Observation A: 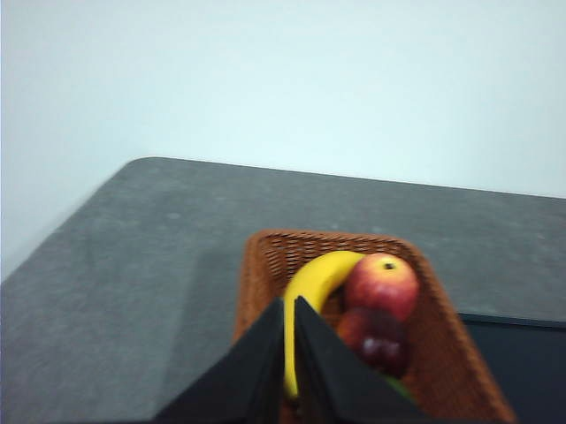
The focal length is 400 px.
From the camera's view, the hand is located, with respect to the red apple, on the left.
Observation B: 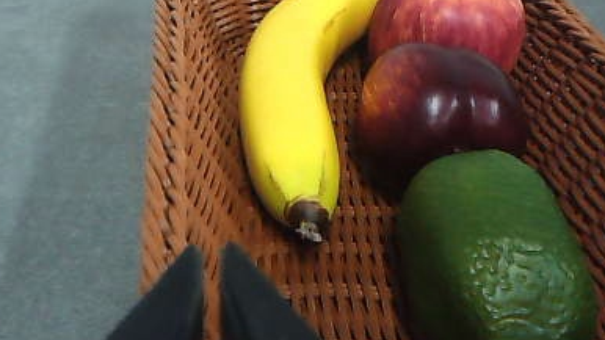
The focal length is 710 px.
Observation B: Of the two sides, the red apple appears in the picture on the right.
